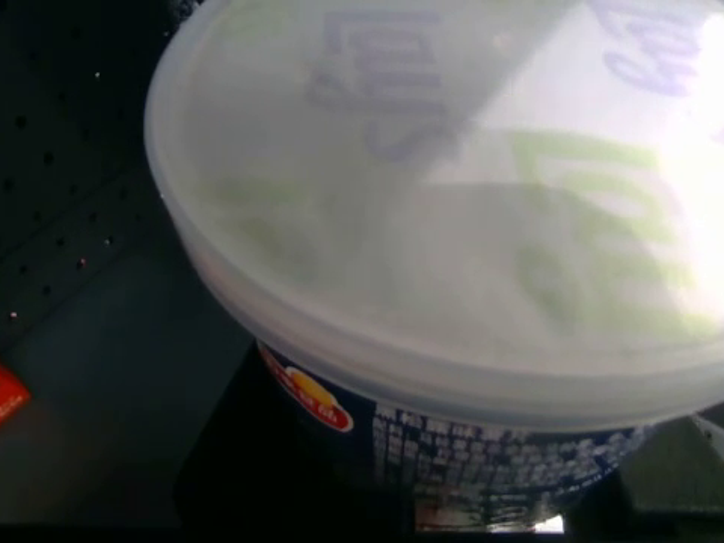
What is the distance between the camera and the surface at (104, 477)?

About 276 mm.

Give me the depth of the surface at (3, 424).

About 284 mm.

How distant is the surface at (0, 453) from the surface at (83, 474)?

About 46 mm.

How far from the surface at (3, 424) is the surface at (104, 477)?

About 65 mm.

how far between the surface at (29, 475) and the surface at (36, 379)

About 54 mm.

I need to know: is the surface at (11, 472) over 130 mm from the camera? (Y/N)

Y.

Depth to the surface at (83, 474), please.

About 275 mm.

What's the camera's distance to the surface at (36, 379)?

About 298 mm.

